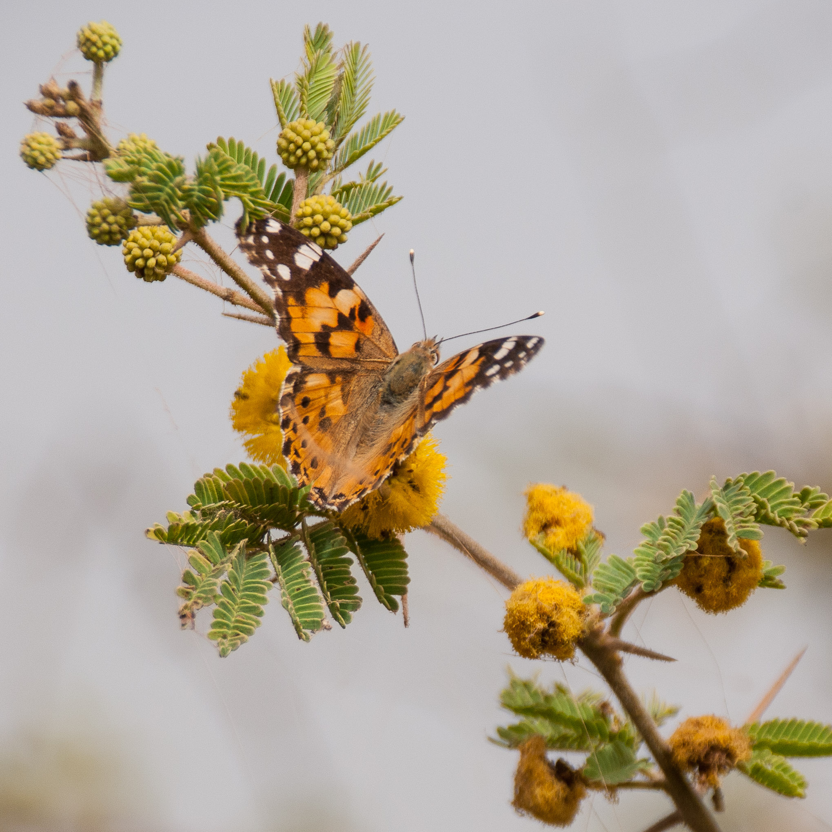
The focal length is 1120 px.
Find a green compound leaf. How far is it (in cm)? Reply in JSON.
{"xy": [253, 496], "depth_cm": 12.8}
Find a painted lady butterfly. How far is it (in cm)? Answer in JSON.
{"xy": [357, 371], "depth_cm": 15.5}
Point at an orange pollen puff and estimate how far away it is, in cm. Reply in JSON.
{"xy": [261, 408], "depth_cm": 14.2}
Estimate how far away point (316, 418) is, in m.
0.146
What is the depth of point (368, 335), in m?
0.154
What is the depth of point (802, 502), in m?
0.127
